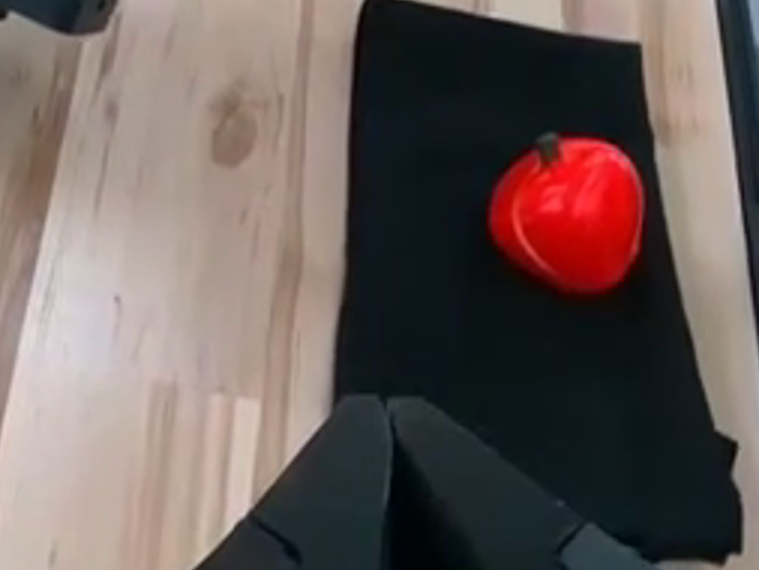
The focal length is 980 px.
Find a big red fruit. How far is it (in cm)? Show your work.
Pixel: (568, 214)
Opposite edges: (490, 199), (643, 226)
Size in pixels = √((643 − 490)² + (226 − 199)²) = 155 px
True size ≈ 6.0 cm
Distance from the camera = focal length × true size ÷ size in pixels = 980 × 6.0 ÷ 155 = 37.9 cm
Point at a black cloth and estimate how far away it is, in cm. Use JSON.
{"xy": [529, 379], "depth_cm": 37.7}
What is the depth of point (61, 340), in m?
0.344
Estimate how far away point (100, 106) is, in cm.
38.5
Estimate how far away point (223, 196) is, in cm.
38.5
